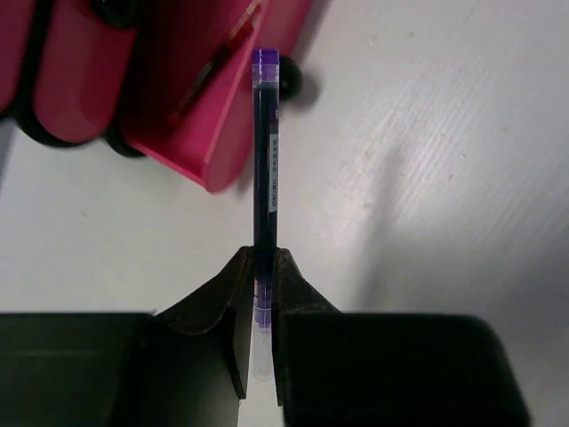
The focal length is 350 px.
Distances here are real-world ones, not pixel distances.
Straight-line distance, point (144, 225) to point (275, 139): 9.3 in.
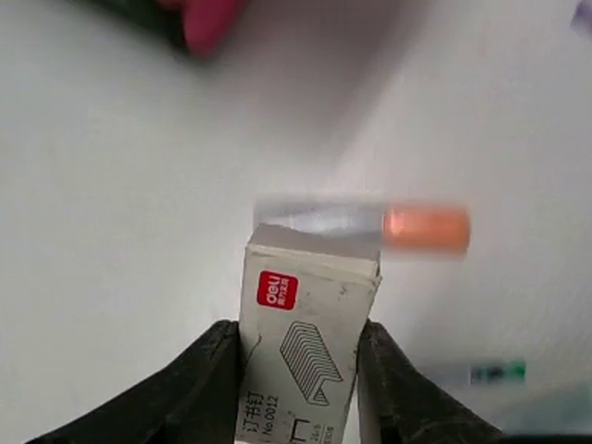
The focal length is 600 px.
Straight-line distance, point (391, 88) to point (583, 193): 4.9 in.
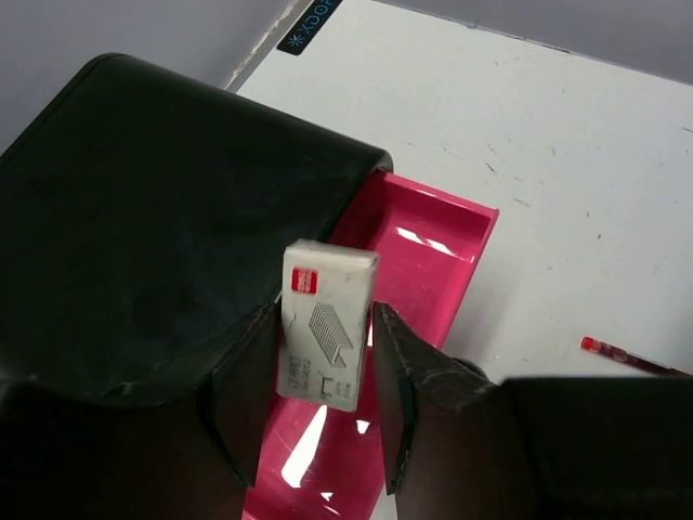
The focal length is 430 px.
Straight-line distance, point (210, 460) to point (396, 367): 1.6 in.
